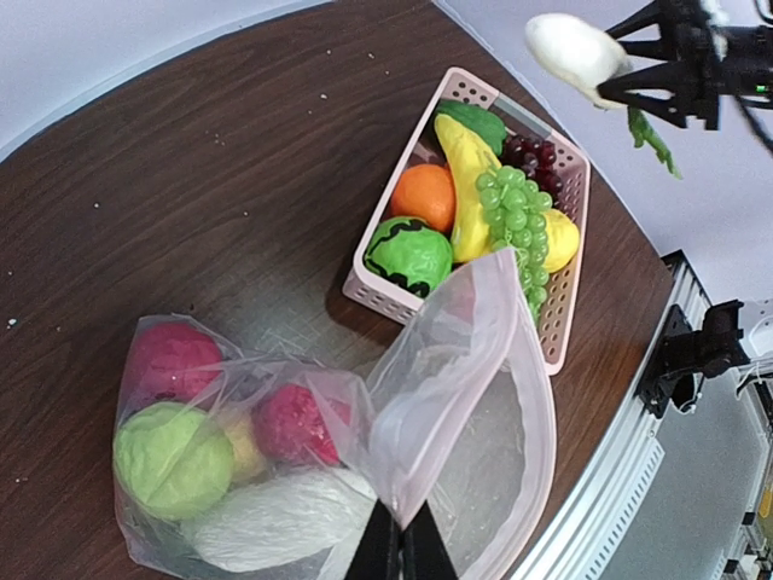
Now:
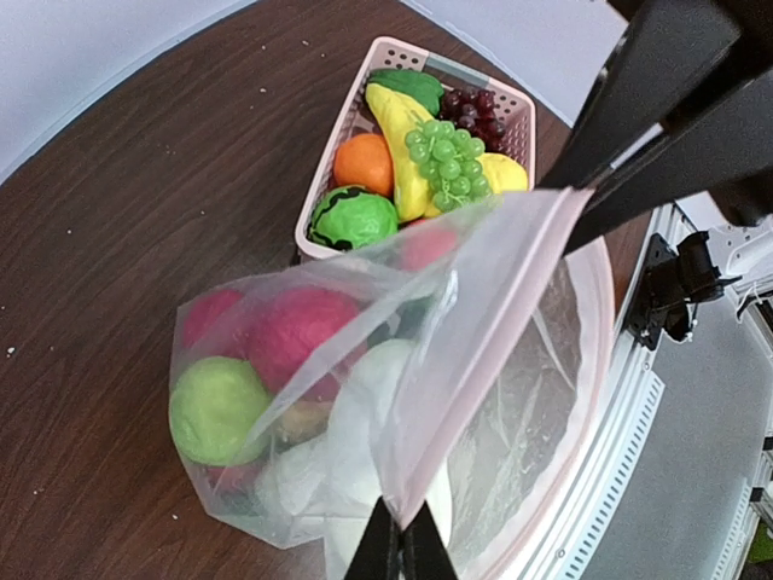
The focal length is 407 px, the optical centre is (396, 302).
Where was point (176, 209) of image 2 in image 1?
[218, 204]
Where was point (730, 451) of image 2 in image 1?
[713, 522]
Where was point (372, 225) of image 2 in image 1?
[431, 263]
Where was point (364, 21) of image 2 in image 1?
[430, 45]
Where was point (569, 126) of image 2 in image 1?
[610, 186]
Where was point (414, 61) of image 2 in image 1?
[483, 98]
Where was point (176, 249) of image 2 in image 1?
[212, 247]
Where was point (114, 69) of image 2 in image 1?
[169, 42]
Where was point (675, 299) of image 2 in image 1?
[688, 369]
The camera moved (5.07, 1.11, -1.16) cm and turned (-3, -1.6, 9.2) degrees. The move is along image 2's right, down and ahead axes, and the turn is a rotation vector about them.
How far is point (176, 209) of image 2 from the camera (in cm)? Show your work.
Same point in image 1: (218, 204)
Lens distortion: too large to triangulate
Depth by eye ≈ 36.9 cm
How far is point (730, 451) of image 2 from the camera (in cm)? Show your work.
Same point in image 1: (713, 522)
Lens distortion: too large to triangulate
Depth by eye ≈ 50.7 cm
